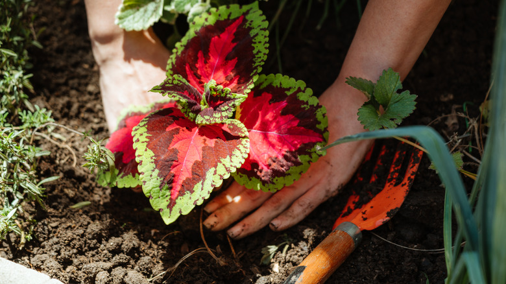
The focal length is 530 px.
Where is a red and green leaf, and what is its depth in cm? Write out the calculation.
Location: (280, 132)
Endpoints: (268, 189), (290, 79)
Span in pixels = sqrt((290 - 268)^2 + (189 - 79)^2) = 112 px
Physical span: about 9.6 cm
Depth = focal length * physical span / span in pixels = 530 * 9.6 / 112 = 45.4 cm
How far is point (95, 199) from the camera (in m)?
0.51
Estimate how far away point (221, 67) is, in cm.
46.5
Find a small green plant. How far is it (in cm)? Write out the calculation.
Location: (383, 101)
Endpoints: (355, 77), (401, 120)
Span in pixels = sqrt((401 - 355)^2 + (120 - 77)^2) = 63 px
Physical span: about 5.3 cm
Depth = focal length * physical span / span in pixels = 530 * 5.3 / 63 = 44.6 cm
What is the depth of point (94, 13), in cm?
55.1
